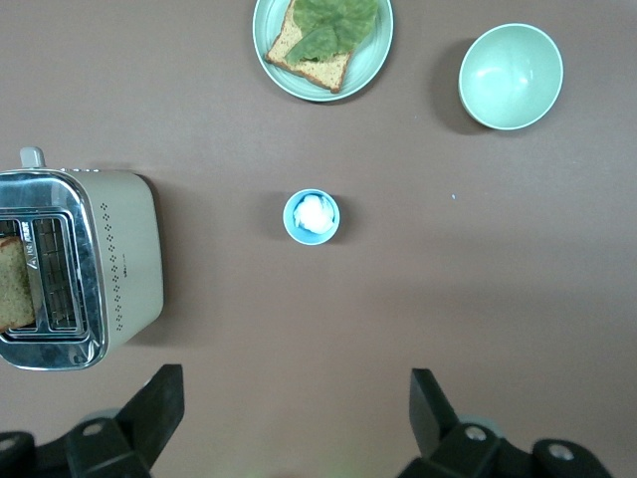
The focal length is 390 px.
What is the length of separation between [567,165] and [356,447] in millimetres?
573

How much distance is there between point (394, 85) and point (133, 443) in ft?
1.861

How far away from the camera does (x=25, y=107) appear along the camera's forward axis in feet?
1.990

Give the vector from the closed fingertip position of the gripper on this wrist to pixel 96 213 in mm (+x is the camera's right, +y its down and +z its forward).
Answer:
(-262, -98, 298)

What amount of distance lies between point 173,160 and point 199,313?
9.94 inches

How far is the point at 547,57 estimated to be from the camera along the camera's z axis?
510mm

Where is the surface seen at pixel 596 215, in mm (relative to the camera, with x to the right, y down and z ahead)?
(419, -42, 582)

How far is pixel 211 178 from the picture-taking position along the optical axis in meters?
0.609

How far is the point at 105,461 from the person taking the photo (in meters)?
0.087

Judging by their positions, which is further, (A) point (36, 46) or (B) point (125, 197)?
(A) point (36, 46)

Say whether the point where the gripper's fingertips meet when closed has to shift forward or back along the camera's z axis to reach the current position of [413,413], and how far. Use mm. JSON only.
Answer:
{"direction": "back", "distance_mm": 18}

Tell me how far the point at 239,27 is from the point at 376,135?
260mm

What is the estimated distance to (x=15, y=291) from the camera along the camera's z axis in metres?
0.456

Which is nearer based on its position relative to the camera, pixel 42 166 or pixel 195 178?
pixel 42 166

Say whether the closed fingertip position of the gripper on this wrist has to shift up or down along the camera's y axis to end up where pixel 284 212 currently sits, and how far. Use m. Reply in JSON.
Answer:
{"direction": "up", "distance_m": 0.107}

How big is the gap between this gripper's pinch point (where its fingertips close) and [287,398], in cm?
54.3

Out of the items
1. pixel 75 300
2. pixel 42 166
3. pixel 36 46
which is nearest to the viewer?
pixel 75 300

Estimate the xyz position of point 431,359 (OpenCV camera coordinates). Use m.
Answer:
(0.182, 0.193, 0.637)

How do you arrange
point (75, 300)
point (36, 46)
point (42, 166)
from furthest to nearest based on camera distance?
1. point (36, 46)
2. point (42, 166)
3. point (75, 300)

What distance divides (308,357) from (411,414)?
51.9 centimetres

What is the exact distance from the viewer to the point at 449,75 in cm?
56.3

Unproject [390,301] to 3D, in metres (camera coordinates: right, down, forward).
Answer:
(0.112, 0.094, 0.625)

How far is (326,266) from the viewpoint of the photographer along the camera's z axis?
0.622m

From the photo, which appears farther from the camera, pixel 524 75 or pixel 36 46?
pixel 36 46

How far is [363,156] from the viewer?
1.936 feet

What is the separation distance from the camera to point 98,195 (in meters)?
0.474

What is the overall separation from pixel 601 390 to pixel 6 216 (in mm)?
891
